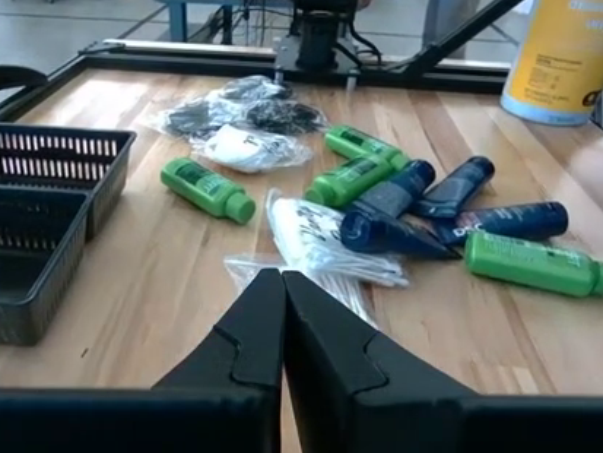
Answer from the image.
If you stood beside the camera facing the same way as the lens, which side is the green tube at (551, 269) on, right or left?
right
Counting pixel rows from the top of the image, which of the green tube or the white packet at (253, 152) has the higher row index?
the green tube
Suppose I rotate this shot 90° clockwise to make it portrait. Will the white packet at (253, 152) sit higher or lower in the frame than the green tube?
higher
Cropping in from just one edge, from which edge, top or bottom, would the white packet at (253, 152) survive longer than the green tube?
bottom
